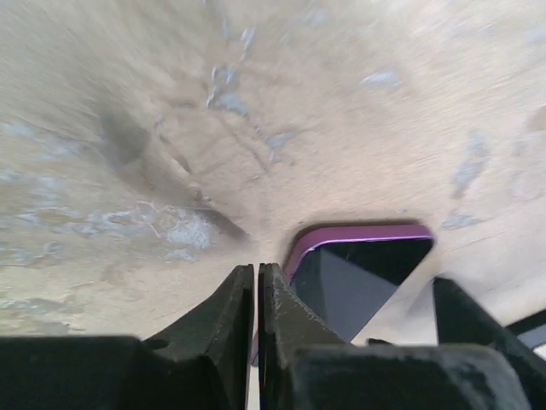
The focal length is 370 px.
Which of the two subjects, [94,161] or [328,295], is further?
[328,295]

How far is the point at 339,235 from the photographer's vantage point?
6.18 inches

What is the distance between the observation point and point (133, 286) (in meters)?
0.162

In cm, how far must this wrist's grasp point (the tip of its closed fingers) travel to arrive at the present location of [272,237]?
1.8

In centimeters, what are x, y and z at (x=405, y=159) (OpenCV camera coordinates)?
(5.2, -1.8, 14.3)

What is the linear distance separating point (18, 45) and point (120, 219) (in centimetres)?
6.2

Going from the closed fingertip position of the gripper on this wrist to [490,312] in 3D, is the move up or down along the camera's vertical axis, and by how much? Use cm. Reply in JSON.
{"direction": "down", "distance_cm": 6.7}

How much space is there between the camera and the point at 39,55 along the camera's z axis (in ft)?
0.284

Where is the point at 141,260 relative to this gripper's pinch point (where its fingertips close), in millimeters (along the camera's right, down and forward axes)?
(-48, -4, 2)

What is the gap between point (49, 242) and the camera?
0.130 meters

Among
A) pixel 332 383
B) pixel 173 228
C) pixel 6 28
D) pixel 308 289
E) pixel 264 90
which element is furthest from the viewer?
pixel 308 289

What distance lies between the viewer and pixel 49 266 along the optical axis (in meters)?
0.139

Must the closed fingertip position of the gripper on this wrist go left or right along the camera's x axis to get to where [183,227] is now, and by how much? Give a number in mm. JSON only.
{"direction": "left", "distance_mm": 29}

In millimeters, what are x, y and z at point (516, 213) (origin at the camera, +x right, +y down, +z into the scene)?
(133, 4, 197)

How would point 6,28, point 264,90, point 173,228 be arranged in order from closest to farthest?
point 6,28, point 264,90, point 173,228

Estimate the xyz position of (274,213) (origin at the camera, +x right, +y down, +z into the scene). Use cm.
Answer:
(0.0, 0.3, 14.8)

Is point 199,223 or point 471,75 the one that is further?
point 199,223

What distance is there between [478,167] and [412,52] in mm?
75

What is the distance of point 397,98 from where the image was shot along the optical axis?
12.1 cm

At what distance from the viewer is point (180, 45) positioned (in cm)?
9.2

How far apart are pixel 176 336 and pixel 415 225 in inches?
5.28

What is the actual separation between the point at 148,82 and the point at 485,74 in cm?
10.8

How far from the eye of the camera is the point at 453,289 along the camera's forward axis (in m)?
0.228

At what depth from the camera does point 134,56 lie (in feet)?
0.300

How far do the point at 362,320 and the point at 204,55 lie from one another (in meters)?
0.186

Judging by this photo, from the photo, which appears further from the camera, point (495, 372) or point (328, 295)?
point (328, 295)

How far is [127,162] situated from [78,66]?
3.2 centimetres
